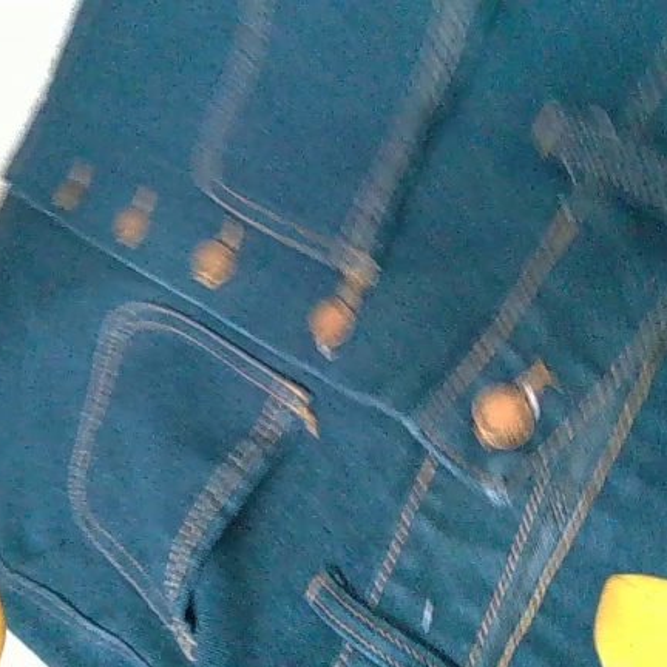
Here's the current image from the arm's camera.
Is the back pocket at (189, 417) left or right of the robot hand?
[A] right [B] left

B

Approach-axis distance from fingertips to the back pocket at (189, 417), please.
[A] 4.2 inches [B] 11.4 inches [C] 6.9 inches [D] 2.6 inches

C

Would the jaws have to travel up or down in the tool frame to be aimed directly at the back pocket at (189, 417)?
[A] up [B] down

B

